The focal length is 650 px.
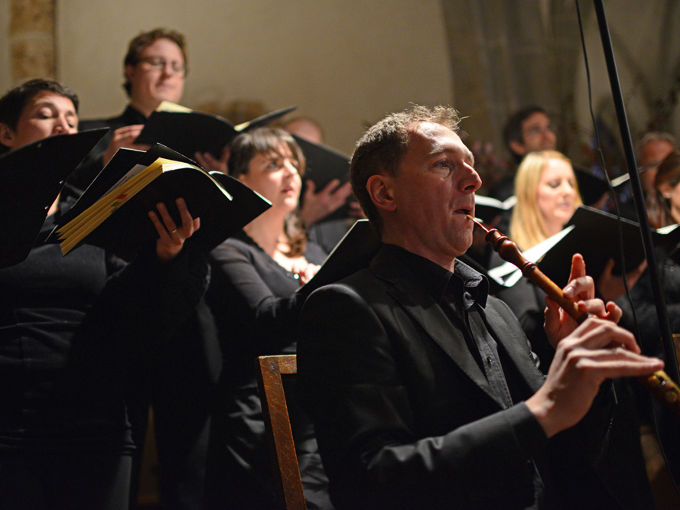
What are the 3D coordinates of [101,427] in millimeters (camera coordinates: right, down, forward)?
(-665, 480, 1806)

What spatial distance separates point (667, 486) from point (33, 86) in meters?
3.17

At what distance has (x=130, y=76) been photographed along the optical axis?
2.98 metres

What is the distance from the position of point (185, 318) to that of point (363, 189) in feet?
2.33

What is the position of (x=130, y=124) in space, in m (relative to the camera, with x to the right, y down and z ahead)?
(-0.93, -0.58, 2.87)

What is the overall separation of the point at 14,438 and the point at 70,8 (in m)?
3.60

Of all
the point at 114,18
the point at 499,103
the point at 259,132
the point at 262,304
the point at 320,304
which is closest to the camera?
the point at 320,304

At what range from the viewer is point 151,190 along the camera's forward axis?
158cm

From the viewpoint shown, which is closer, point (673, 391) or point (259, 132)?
point (673, 391)

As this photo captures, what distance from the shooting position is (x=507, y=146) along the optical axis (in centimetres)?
447

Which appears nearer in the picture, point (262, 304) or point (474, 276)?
point (474, 276)

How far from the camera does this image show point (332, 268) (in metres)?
1.86

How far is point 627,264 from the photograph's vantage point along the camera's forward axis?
2531mm

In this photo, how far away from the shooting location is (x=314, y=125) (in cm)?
405

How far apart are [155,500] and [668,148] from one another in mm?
3603

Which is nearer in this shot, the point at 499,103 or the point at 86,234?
the point at 86,234

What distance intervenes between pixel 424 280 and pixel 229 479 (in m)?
1.02

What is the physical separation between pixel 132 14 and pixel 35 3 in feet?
2.18

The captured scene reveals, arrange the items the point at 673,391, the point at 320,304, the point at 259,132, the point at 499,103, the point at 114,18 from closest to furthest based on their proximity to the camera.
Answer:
the point at 673,391, the point at 320,304, the point at 259,132, the point at 114,18, the point at 499,103

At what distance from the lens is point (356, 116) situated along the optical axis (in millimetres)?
5371

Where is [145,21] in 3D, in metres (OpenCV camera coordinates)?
(-1.40, -1.69, 4.68)

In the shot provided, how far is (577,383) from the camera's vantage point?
1122 millimetres

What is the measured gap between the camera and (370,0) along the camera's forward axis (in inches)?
218
